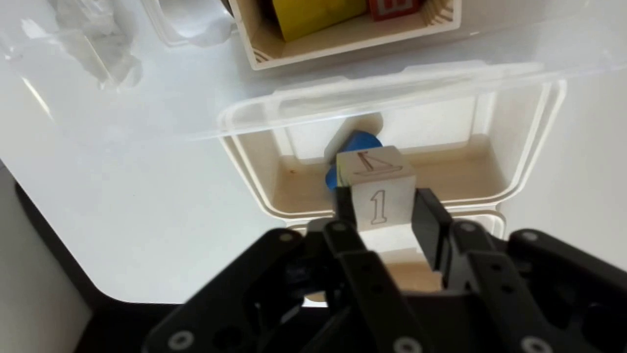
What's the grasp width for the pale wooden cube seen at x=375, y=170?
A: 1.6 cm B: 2.9 cm C: 0.9 cm
B
The pale wooden cube seen at x=375, y=170 — depth?
A: 16.3 cm B: 40.6 cm C: 25.7 cm
A
